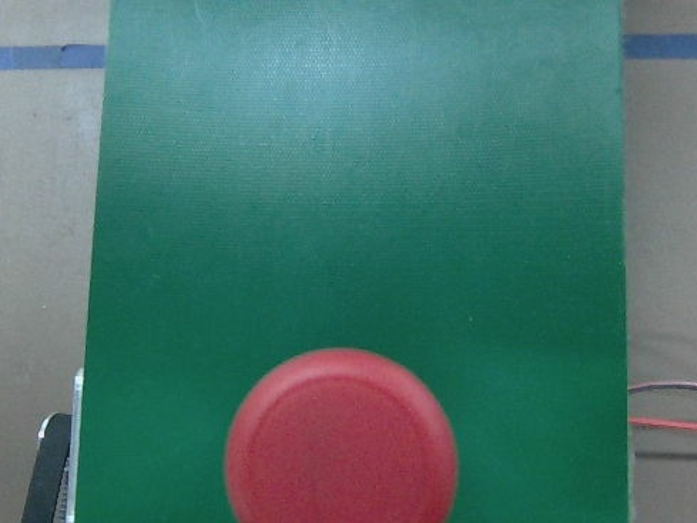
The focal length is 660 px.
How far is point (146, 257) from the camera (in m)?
0.190
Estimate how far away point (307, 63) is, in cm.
19.0
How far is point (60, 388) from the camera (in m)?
0.265
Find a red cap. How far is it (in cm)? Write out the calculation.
Location: (341, 449)
Opposite edges: (225, 466), (456, 466)
Size in pixels = 456 - 225 = 231 px
Actual size ≈ 5.2 cm
Depth = focal length · actual size / size in pixels = 660 · 5.2 / 231 = 14.9 cm
